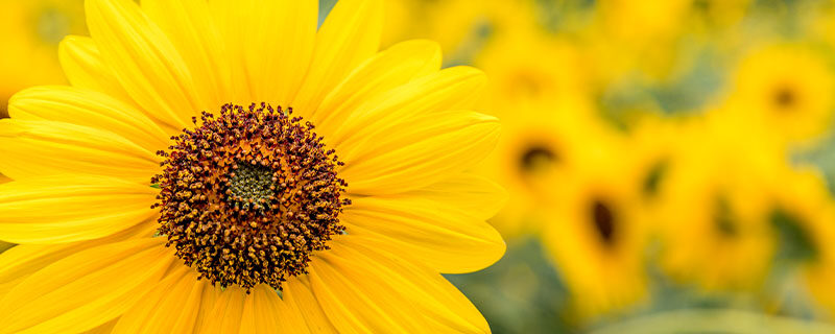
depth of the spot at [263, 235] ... 318 mm.
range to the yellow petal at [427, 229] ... 312 mm.
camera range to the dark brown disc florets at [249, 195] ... 321 mm.
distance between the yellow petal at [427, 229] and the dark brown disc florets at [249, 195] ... 51 mm.
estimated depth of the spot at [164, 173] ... 315 mm.
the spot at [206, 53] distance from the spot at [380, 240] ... 69 mm.
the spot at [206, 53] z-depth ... 309 mm.
